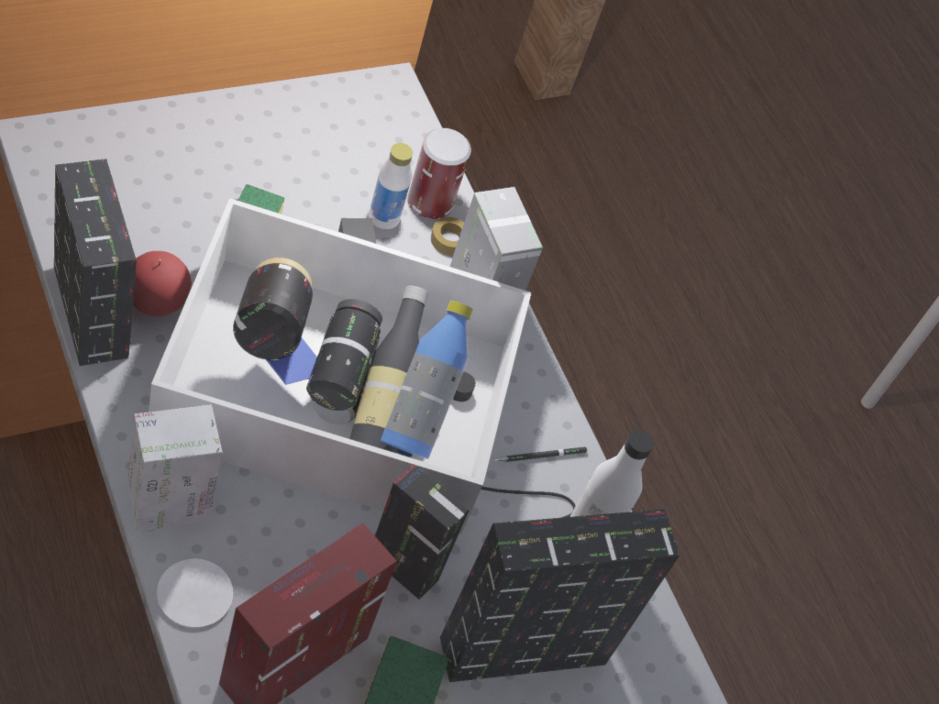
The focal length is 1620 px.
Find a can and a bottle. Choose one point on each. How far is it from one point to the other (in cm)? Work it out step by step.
Can: pixel (438, 173), depth ≈ 217.5 cm
Bottle: pixel (392, 187), depth ≈ 215.7 cm
Gap across the image ≈ 6.5 cm
Depth gap = 217.5 − 215.7 = 1.8 cm
Distance = √(gap across the image² + depth gap²) = √(6.5² + 1.8²) = 6.7 cm
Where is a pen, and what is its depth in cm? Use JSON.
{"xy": [543, 454], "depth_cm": 206.1}
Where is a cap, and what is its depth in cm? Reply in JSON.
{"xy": [465, 388], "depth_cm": 207.3}
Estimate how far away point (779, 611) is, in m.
2.977
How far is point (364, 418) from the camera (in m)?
1.962
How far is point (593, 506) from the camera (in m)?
1.909
